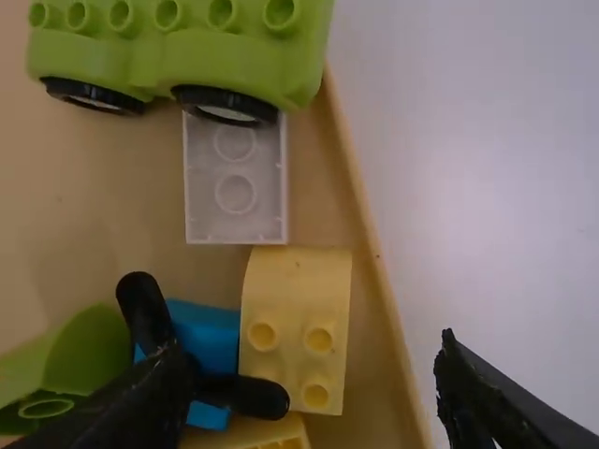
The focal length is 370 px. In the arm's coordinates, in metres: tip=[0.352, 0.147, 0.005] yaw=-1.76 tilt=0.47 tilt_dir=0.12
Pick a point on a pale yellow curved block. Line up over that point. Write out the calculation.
Pale yellow curved block: at (299, 303)
Spot straight below the gripper: (314, 349)
Gap right in the image: about -0.004 m
Gap up in the image: about 0.012 m
Image right, in the arm's axes = (cos(yaw), sin(yaw)) = (cos(-1.76), sin(-1.76)) = (-0.188, -0.982)
Image up, in the arm's axes = (-sin(yaw), cos(yaw)) = (0.982, -0.188)
Move = gap right * image right + gap up * image up = -0.004 * (-0.188, -0.982) + 0.012 * (0.982, -0.188) = (0.013, 0.002) m
Target = tip + move = (0.352, 0.147) + (0.013, 0.002) = (0.365, 0.149) m
Distance to move = sqrt(0.013^2 + 0.002^2) = 0.013 m
Lined up before the move (within 0.02 m)? 0.013 < 0.02, so yes
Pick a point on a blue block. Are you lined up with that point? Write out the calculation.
Blue block: at (213, 338)
Spot straight below the gripper: (314, 349)
Gap right in the image: about -0.027 m
Gap up in the image: about 0.004 m
Image right, in the arm's axes = (cos(yaw), sin(yaw)) = (cos(-1.76), sin(-1.76)) = (-0.188, -0.982)
Image up, in the arm's axes = (-sin(yaw), cos(yaw)) = (0.982, -0.188)
Move = gap right * image right + gap up * image up = -0.027 * (-0.188, -0.982) + 0.004 * (0.982, -0.188) = (0.009, 0.026) m
Target = tip + move = (0.352, 0.147) + (0.009, 0.026) = (0.361, 0.173) m
Distance to move = sqrt(0.009^2 + 0.026^2) = 0.028 m
Lined up (within 0.02 m)? 0.028 >= 0.02, so no
